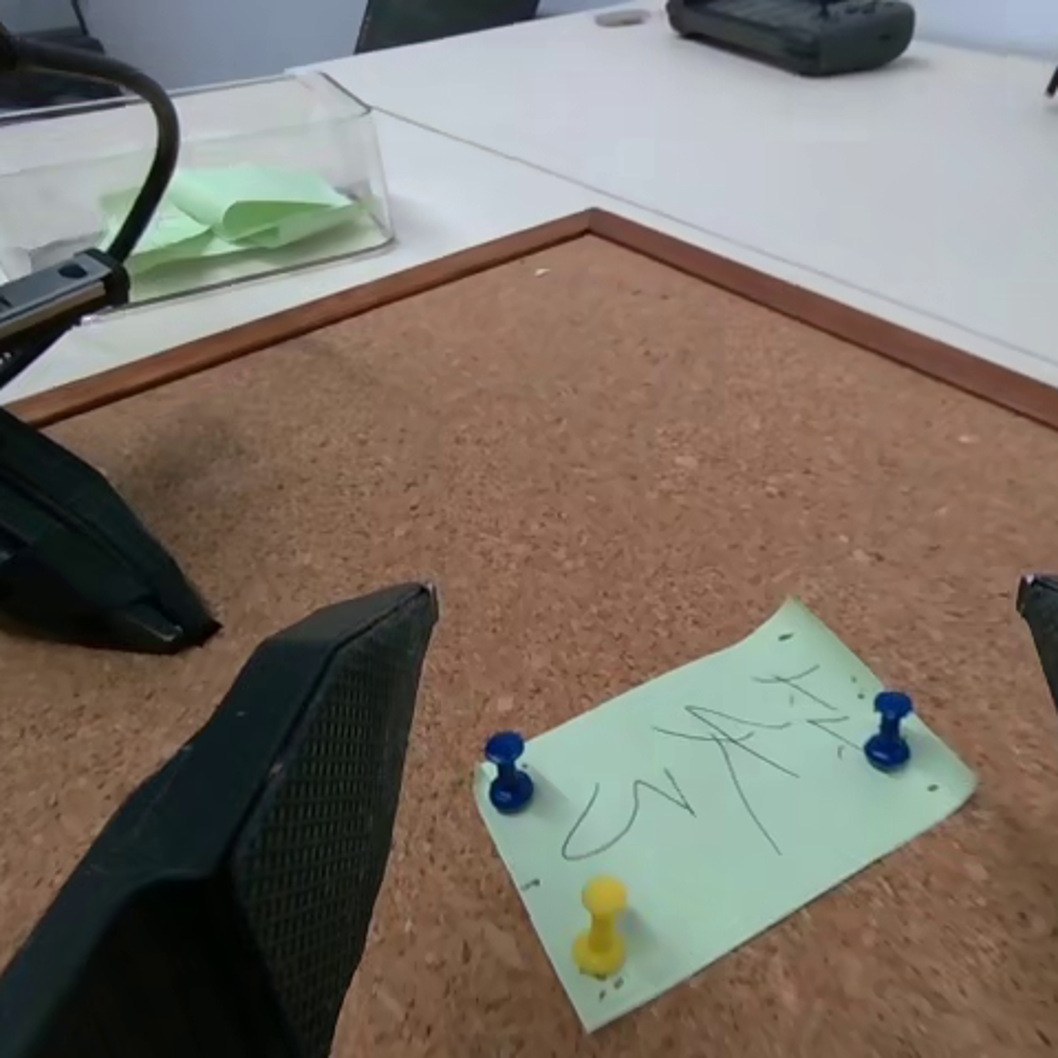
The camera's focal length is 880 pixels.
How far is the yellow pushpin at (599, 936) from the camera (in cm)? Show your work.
Physical span ≈ 1.5 cm
Edges: (598, 975), (602, 876)
Span in the image = sqrt((602 - 598)^2 + (975 - 876)^2) = 99 px
Distance = focal length * physical span / span in the image = 880 * 1.5 / 99 = 13.3 cm
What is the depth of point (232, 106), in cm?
42.0
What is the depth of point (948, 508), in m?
0.212
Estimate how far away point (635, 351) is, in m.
0.276
